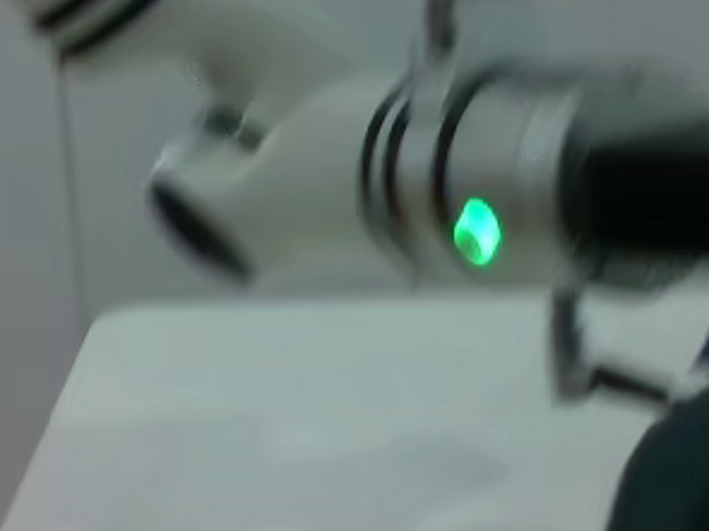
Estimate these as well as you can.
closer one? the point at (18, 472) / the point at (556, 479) the point at (556, 479)
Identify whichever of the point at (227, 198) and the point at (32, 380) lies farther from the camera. the point at (32, 380)
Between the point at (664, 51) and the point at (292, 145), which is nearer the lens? the point at (292, 145)
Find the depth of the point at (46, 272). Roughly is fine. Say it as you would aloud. five feet
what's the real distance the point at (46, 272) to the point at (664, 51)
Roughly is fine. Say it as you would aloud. two feet
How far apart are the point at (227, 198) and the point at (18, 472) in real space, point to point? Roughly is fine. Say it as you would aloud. four feet
